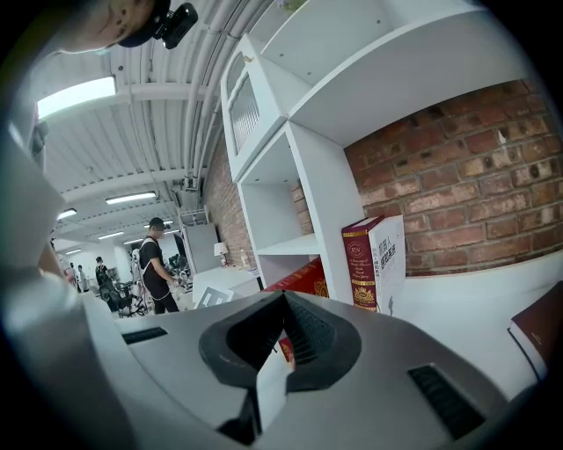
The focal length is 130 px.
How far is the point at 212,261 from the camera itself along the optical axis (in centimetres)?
203.1

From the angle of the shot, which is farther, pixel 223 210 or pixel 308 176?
pixel 223 210

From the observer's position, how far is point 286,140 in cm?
25.8

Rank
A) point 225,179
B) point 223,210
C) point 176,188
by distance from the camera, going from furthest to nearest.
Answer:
point 176,188
point 223,210
point 225,179

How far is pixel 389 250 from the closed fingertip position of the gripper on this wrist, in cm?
23.6

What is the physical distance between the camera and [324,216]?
8.66 inches

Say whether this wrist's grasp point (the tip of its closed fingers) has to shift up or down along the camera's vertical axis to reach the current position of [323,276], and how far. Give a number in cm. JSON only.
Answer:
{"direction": "down", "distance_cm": 8.2}

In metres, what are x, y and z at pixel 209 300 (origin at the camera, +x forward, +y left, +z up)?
(0.155, 0.102, -0.105)

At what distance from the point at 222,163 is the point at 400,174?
1.795 metres

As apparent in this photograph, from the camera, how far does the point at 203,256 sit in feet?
6.476

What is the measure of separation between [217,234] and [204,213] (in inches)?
32.41

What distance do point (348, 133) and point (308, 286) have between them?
1.313 ft

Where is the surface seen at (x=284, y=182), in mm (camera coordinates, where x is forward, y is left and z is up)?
(518, -3, 169)

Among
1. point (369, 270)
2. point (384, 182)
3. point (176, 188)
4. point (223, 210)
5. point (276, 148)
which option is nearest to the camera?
point (369, 270)

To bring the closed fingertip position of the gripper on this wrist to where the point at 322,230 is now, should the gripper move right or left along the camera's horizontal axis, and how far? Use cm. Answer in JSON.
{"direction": "right", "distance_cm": 7.0}

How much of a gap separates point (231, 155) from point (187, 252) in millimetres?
2166

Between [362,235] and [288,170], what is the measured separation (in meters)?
0.311

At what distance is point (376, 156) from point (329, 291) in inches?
16.53

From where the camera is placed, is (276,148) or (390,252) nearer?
(390,252)

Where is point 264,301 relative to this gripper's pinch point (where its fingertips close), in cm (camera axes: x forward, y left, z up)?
(-2.0, 0.7, -0.2)

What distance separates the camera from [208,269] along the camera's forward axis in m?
1.967

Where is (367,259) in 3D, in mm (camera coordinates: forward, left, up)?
(203, -143, -61)

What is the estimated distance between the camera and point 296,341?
8.5 centimetres

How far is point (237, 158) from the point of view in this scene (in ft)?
1.235

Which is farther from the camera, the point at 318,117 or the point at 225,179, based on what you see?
the point at 225,179

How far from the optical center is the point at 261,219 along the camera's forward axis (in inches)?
17.76

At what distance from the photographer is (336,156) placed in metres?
0.306
